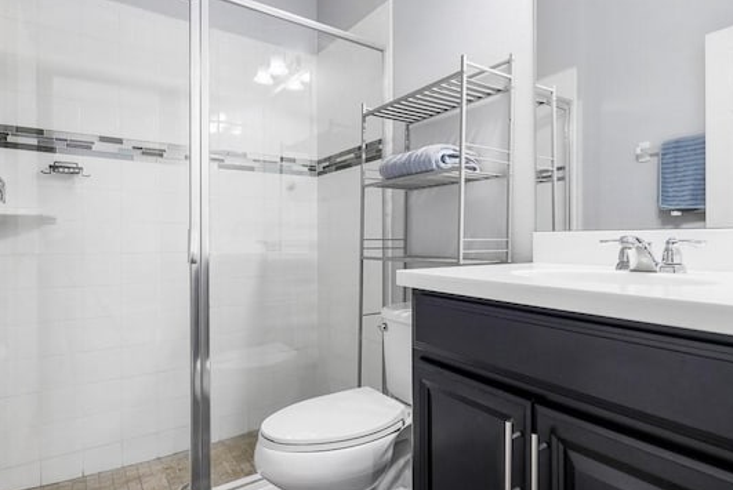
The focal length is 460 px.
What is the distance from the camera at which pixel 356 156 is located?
2110mm

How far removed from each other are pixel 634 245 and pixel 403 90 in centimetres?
123

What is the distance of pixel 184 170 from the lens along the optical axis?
1763 millimetres

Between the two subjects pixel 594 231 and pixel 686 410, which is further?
pixel 594 231

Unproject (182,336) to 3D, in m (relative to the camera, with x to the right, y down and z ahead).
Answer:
(-0.70, 0.35, 1.82)

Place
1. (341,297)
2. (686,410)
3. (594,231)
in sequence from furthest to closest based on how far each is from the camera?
(341,297) → (594,231) → (686,410)

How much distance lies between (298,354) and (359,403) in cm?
67

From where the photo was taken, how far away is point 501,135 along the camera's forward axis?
149cm

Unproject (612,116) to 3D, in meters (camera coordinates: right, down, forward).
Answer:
(0.65, -0.34, 1.17)

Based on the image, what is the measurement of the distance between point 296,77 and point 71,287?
1.25 m

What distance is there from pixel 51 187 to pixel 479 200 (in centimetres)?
156

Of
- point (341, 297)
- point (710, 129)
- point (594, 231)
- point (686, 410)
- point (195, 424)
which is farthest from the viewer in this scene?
point (341, 297)

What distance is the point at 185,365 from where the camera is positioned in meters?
1.81

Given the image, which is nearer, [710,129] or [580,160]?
[710,129]

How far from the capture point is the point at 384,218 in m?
2.01

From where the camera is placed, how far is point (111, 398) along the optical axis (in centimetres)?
191

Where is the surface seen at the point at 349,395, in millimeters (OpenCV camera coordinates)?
(-53, 510, 1570)

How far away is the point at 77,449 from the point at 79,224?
871 millimetres

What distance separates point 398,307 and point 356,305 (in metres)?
0.50

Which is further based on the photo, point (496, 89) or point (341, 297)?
point (341, 297)

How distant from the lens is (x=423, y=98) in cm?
166

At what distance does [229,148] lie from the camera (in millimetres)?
1921

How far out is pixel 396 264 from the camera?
198 centimetres
